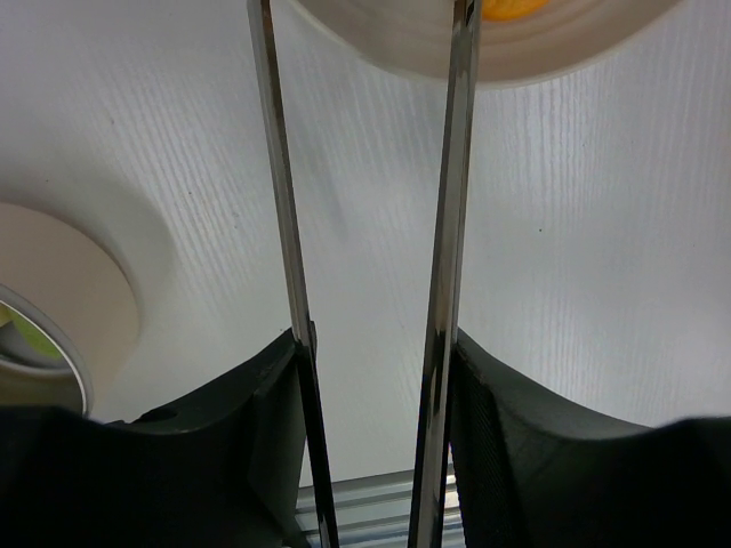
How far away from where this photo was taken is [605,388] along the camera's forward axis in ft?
0.944

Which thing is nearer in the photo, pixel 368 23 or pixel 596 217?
pixel 368 23

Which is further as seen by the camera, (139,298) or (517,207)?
(139,298)

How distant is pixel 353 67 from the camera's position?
187 millimetres

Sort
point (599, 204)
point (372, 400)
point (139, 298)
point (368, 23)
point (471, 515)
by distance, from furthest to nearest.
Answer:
1. point (372, 400)
2. point (139, 298)
3. point (599, 204)
4. point (368, 23)
5. point (471, 515)

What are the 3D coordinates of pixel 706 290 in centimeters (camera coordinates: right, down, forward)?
(19.0, 0.9, 25.0)

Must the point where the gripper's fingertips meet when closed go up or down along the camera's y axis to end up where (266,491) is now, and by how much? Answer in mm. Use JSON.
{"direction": "down", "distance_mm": 25}

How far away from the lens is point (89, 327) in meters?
0.193

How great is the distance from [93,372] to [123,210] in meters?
0.078

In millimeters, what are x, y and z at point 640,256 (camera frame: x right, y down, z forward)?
(145, -10, 238)

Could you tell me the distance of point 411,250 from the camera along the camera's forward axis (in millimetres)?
233

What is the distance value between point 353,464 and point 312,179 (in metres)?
0.211

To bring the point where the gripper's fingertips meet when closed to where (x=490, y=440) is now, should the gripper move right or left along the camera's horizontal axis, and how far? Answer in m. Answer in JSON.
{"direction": "right", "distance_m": 0.021}

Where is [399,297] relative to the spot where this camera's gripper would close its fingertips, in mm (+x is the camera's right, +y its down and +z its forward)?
(14, -7, 98)

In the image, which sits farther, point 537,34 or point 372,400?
point 372,400

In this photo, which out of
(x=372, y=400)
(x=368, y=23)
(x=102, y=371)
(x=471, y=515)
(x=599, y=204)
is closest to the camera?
(x=471, y=515)

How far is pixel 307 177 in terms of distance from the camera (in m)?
0.211

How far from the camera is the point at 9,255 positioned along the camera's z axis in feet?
0.586

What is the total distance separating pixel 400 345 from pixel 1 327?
224mm

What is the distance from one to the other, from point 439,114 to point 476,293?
10.0cm

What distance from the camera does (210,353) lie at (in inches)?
10.39

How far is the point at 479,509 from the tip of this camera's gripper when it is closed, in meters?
0.068

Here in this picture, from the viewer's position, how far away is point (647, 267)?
24.1cm

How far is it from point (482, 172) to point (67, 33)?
185 millimetres

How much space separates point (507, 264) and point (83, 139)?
0.700ft

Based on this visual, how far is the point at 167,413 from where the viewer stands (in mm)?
76

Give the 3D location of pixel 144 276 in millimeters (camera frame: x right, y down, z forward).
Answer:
(-121, 1, 236)
